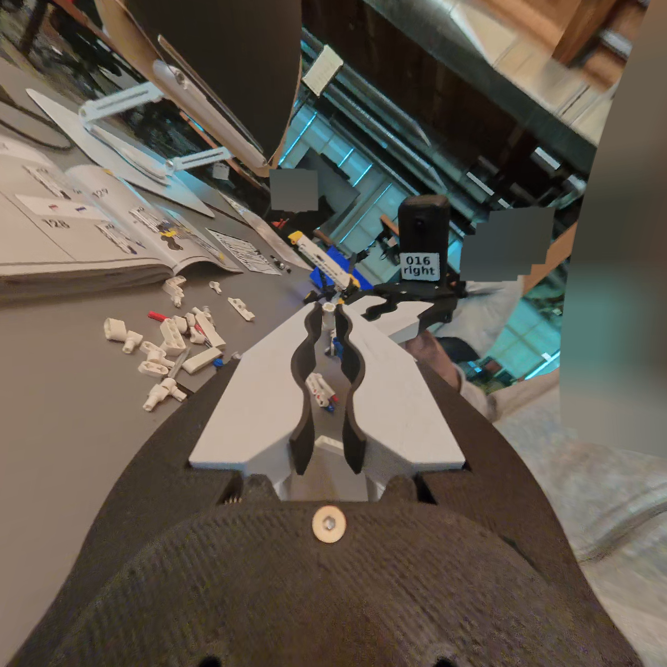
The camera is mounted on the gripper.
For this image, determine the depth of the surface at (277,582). Approximately 43 millimeters.
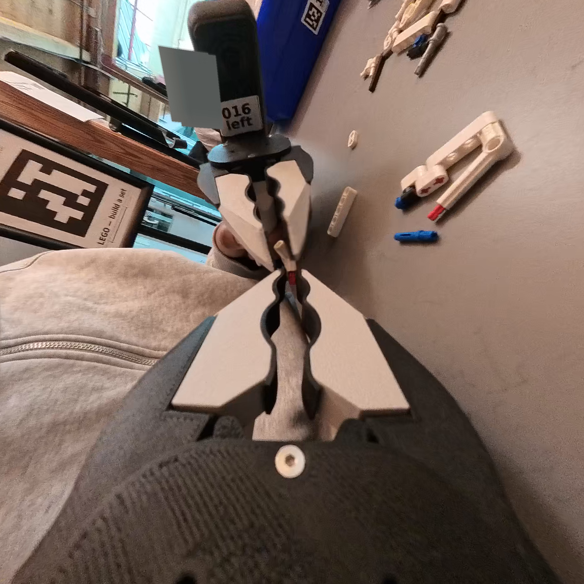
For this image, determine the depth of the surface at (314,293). Approximately 109 millimeters.
